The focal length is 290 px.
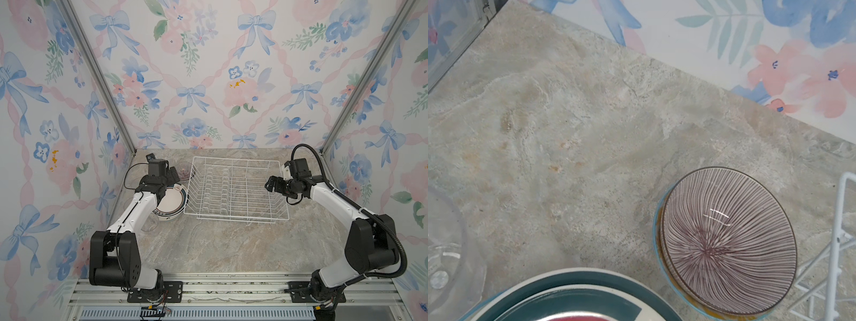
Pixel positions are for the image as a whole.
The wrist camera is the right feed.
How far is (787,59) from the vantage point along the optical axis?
1.261ft

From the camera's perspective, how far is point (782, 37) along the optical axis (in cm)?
36.8

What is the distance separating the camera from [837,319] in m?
0.288

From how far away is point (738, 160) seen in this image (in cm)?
35.9

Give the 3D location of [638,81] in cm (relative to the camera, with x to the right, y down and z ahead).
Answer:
(-0.6, -9.0, 38.3)

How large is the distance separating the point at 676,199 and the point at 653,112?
14.2 centimetres

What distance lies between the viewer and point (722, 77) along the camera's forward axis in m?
0.425

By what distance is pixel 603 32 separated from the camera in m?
0.427

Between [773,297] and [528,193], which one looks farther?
[528,193]

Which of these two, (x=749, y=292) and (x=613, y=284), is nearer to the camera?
(x=613, y=284)

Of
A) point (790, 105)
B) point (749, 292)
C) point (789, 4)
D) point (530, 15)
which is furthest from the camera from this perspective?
point (790, 105)

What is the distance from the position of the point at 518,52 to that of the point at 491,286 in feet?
0.841

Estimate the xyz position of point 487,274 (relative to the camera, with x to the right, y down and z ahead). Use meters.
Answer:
(-0.133, 0.092, 0.235)

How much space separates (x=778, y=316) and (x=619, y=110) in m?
0.264

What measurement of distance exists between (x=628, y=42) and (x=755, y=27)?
164 mm

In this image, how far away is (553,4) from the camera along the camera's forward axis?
42.2 centimetres

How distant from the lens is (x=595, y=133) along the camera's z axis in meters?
0.329
